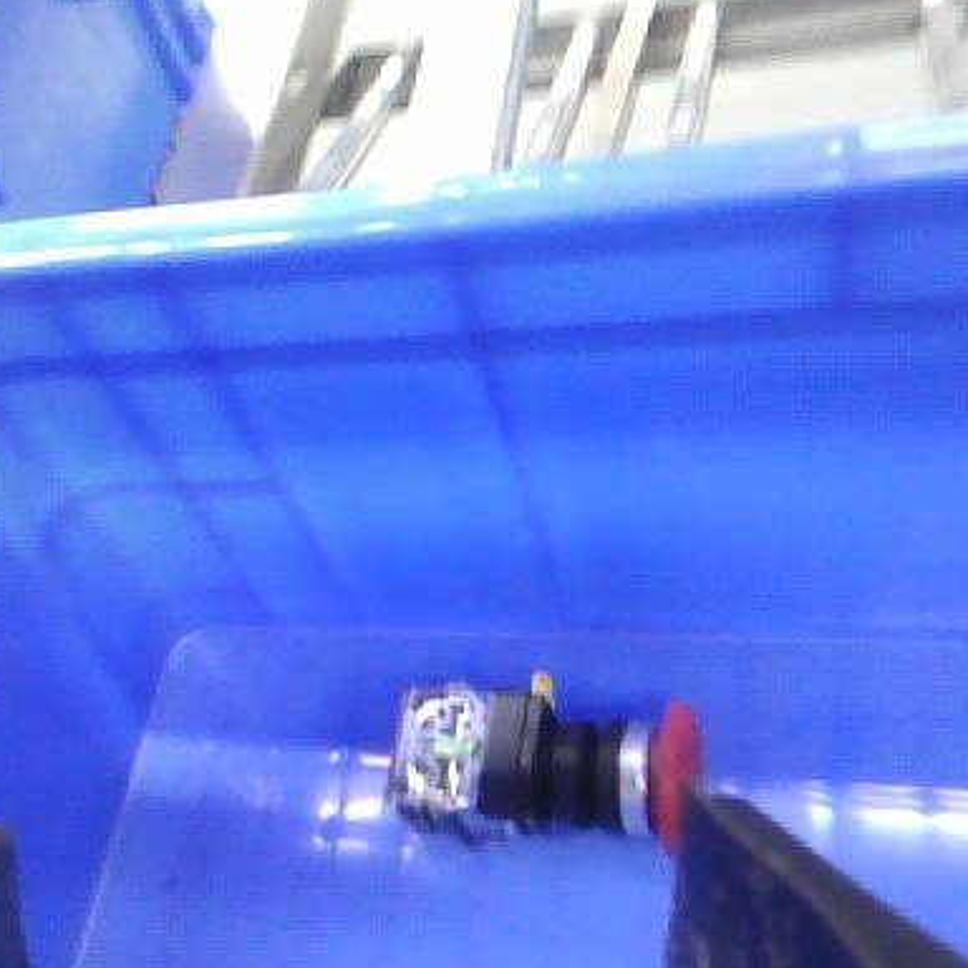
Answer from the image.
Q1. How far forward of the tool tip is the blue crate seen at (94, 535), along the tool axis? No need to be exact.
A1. Around 9 in forward.

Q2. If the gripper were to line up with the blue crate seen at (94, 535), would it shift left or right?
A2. That's left.

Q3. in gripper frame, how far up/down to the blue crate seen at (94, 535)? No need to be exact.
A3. The gripper should go 2 in down.

